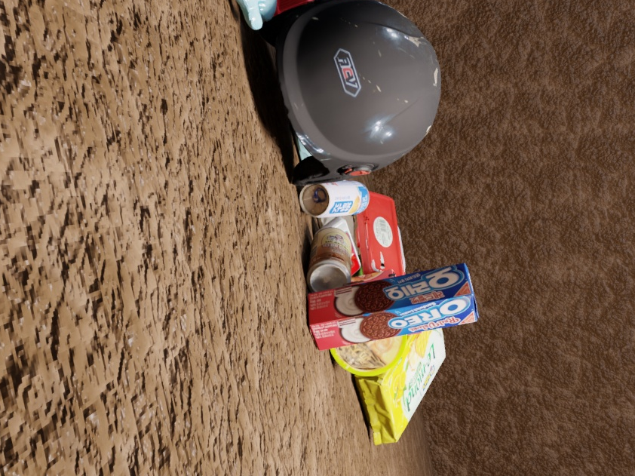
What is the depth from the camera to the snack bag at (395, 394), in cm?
122.1
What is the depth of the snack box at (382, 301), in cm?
86.7
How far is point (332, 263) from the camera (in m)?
0.918
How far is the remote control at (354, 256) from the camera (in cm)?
109.0
